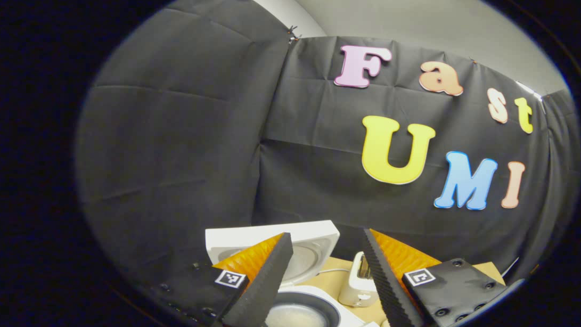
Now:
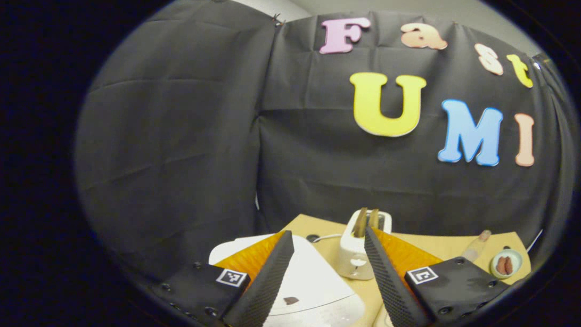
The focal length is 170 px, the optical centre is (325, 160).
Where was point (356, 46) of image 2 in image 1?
[373, 82]
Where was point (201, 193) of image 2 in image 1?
[195, 219]
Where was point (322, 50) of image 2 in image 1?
[337, 81]
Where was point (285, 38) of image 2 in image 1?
[298, 57]
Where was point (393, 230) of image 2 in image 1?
hidden
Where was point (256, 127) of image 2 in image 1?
[257, 155]
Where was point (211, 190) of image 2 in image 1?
[206, 218]
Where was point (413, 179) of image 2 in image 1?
[407, 222]
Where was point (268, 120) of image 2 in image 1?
[269, 150]
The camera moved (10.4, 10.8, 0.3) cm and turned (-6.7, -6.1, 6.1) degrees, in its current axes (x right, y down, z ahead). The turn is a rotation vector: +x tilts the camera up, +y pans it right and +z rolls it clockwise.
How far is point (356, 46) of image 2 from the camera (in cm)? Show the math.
Match in image 1: (373, 82)
Lens distortion: too large to triangulate
Depth ≈ 64.8 cm
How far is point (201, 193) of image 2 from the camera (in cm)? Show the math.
Match in image 1: (195, 219)
Lens distortion: too large to triangulate
Depth ≈ 62.2 cm
